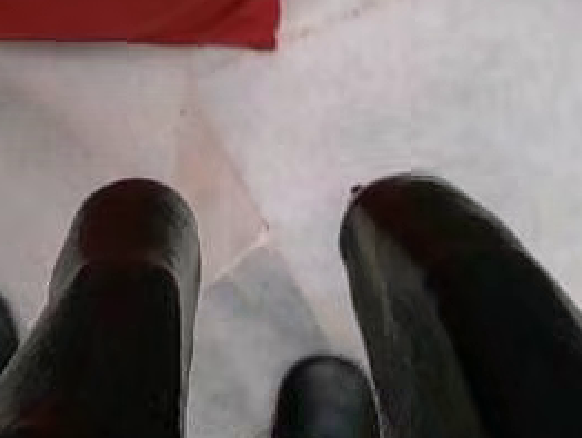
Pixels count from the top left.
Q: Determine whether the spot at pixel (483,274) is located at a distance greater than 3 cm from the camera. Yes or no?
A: yes
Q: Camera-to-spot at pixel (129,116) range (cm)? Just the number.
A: 63
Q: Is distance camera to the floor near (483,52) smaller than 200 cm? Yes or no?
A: yes
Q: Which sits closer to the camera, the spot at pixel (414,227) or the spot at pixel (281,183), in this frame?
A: spot at pixel (414,227)
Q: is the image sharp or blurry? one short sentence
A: It's fairly soft and blurry, with little fine detail.
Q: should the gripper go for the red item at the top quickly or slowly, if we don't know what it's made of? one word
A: Slowly
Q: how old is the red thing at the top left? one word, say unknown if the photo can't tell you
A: Unknown
